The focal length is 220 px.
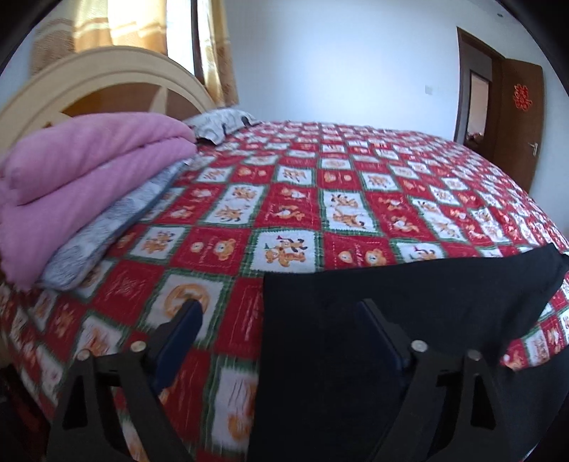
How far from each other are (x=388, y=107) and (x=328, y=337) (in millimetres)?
2389

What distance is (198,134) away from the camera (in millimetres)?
723

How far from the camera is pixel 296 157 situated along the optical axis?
57.2 centimetres

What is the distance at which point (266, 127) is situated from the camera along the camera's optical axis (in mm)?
1037

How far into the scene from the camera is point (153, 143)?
0.394 m

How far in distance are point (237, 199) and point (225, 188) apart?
59mm

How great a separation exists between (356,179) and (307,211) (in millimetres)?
190

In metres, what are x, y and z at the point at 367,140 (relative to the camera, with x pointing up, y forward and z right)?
(0.432, 0.791, 0.379)

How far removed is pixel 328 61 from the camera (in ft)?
4.975

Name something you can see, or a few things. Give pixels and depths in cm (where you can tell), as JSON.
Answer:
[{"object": "grey pillow", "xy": [107, 231], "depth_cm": 26.7}, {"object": "bedspread", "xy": [320, 199], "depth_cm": 38.3}, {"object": "pants", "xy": [332, 320], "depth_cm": 19.1}, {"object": "cream headboard", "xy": [107, 71]}, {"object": "folded pink blanket", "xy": [78, 184]}]

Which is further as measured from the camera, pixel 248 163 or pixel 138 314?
pixel 248 163

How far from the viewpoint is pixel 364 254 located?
0.851ft

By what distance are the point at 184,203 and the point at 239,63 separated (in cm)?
211.0

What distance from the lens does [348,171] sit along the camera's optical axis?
491mm

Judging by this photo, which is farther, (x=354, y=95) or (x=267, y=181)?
(x=354, y=95)

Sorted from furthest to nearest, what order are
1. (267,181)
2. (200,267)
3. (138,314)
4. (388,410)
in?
(267,181)
(200,267)
(138,314)
(388,410)

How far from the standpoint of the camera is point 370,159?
58.1 centimetres

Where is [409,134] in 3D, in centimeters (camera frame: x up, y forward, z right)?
(70.5, 109.6, 85.6)
